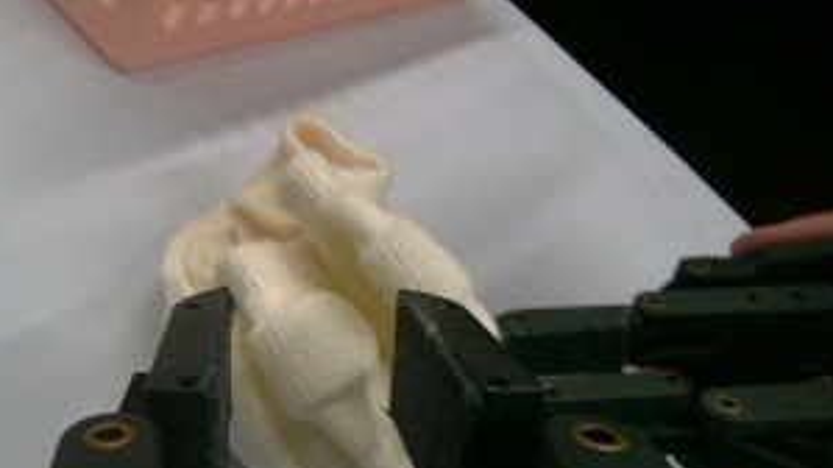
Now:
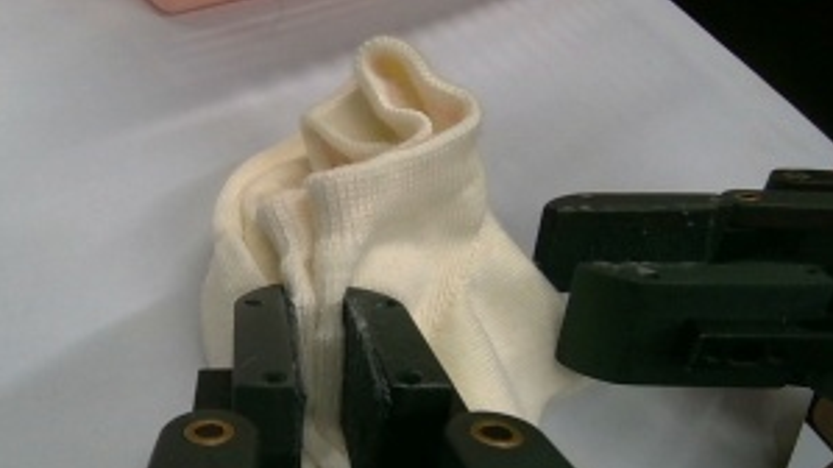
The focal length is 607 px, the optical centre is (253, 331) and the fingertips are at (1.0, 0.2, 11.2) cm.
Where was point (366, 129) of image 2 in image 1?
[297, 184]
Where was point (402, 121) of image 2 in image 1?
[327, 178]
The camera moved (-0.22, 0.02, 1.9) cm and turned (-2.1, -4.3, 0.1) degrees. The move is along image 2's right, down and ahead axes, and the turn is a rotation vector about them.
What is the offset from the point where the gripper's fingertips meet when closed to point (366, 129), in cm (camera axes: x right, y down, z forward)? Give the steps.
Match in image 1: (297, 184)
Lens distortion: small
With the camera's turn undone = (297, 184) rotated by (2.1, 4.3, -0.1) degrees = (344, 159)
Disparity in y = 159 − 129 = 30 px
Pixels from centre = 159 − 331 = -172 px
Depth = (focal length × move down − pixels from centre × move ahead) ÷ disparity = (607 × 0.02 − (-172) × 1.9) ÷ 30 = (12.14 − (-326.8)) ÷ 30 = 338.94 ÷ 30 = 11.3 cm
Right of the camera = (x − centre x) × depth ÷ focal length = (366 − 253) × 11.3 ÷ 607 = 2.1 cm
Down from the camera = (y − centre y) × depth ÷ focal length = (129 − 331) × 11.3 ÷ 607 = -3.8 cm
From the fingertips = (right, down, depth) − fingertips = (2.1, -3.8, 11.3) − (1.0, 0.2, 11.2) = (1.1, -4.0, 0.1) cm
Is that point where the fingertips would close? no
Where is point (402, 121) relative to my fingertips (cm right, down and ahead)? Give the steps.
Match in image 1: (327, 178)
Lens distortion: small
With the camera's turn undone = (327, 178) rotated by (2.1, 4.3, -0.1) degrees = (374, 152)
Disparity in y = 152 − 121 = 31 px
Pixels from centre = 152 − 331 = -179 px
Depth = (focal length × move down − pixels from centre × move ahead) ÷ disparity = (607 × 0.02 − (-179) × 1.9) ÷ 31 = (12.14 − (-340.1)) ÷ 31 = 352.24 ÷ 31 = 11.4 cm
Right of the camera = (x − centre x) × depth ÷ focal length = (402 − 253) × 11.4 ÷ 607 = 2.8 cm
Down from the camera = (y − centre y) × depth ÷ focal length = (121 − 331) × 11.4 ÷ 607 = -3.9 cm
From the fingertips = (right, down, depth) − fingertips = (2.8, -3.9, 11.4) − (1.0, 0.2, 11.2) = (1.8, -4.1, 0.2) cm
Is that point where the fingertips would close? no
